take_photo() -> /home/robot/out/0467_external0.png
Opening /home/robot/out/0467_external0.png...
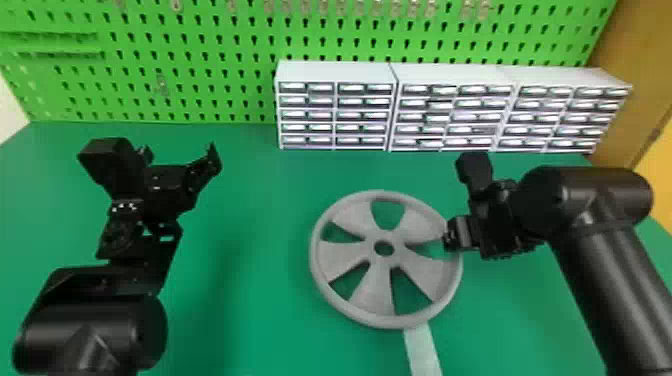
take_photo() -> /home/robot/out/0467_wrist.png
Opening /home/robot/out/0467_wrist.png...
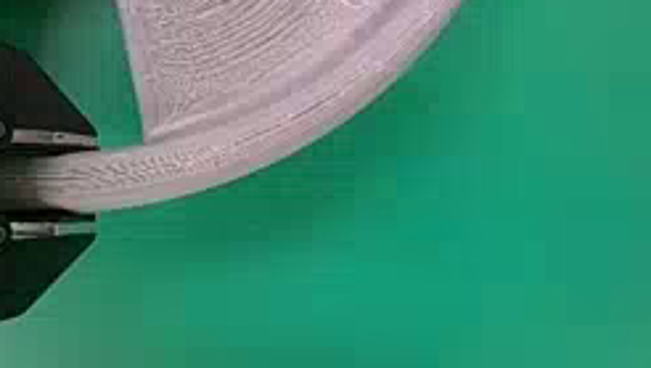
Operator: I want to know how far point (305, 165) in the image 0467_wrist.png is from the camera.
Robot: Depth: 0.295 m.
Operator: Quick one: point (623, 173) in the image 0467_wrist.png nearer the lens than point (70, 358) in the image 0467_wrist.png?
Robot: No.
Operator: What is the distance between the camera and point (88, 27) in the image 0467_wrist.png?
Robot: I'd say 0.280 m.
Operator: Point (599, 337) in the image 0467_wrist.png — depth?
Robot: About 0.340 m from the camera.
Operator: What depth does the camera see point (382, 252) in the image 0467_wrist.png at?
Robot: Close to 0.306 m.
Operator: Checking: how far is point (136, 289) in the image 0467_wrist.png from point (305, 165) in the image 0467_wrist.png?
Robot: They're about 0.103 m apart.
